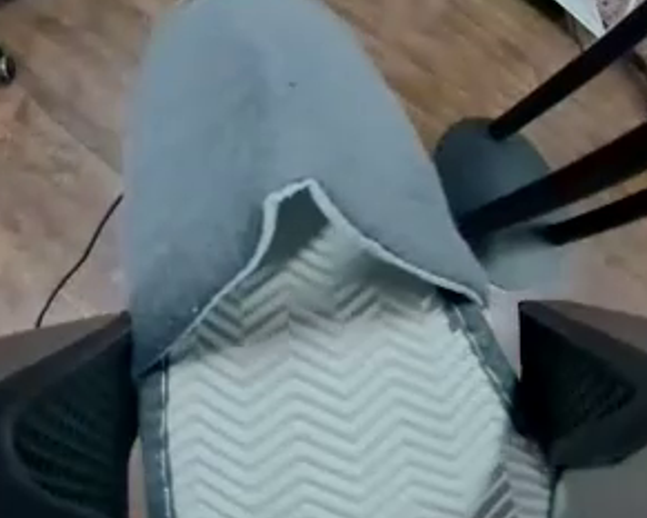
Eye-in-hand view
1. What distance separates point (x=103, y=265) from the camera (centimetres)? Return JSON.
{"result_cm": 73}
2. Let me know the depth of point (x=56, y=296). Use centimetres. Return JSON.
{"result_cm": 68}
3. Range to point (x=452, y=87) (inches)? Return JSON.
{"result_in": 45}
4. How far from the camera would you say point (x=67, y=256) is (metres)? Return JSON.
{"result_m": 0.70}
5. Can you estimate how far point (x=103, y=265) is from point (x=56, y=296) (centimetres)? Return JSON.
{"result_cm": 13}
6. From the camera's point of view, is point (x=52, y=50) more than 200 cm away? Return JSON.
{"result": false}
